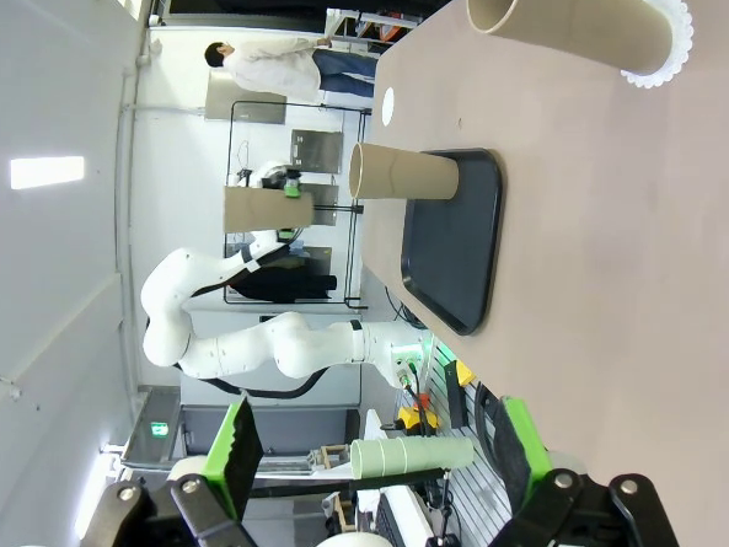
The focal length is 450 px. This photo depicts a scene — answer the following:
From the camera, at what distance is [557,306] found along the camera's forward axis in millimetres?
438

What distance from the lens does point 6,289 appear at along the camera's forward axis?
1.959 meters

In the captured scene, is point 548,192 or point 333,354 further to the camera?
point 333,354

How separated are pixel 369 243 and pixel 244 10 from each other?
1.958 metres

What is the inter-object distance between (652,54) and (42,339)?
3.220 m

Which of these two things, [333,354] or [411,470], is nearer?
[411,470]

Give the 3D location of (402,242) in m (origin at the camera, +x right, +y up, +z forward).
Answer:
(0.076, 0.062, 0.892)

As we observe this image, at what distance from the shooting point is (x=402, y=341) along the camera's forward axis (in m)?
1.129

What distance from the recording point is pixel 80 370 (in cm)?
286.6

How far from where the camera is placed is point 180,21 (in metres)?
3.735

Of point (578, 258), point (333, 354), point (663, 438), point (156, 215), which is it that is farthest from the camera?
point (156, 215)

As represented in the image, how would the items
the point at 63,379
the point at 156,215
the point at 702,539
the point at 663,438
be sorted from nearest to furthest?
1. the point at 702,539
2. the point at 663,438
3. the point at 63,379
4. the point at 156,215

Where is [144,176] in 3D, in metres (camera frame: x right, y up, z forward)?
(-2.147, 0.957, 3.936)

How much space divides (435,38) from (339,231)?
3.782 m

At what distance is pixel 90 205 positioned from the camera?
3.142m

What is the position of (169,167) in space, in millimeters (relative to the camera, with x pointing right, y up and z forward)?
(-1899, 1034, 3982)

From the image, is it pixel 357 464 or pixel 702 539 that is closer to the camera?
pixel 702 539

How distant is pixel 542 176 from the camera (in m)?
0.465

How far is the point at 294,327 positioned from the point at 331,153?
3529 mm

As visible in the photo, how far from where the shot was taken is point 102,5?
103.07 inches

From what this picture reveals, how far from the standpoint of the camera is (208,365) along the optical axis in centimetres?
106.4

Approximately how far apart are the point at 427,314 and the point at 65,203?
3012mm

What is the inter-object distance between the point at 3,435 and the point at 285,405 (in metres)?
3.319
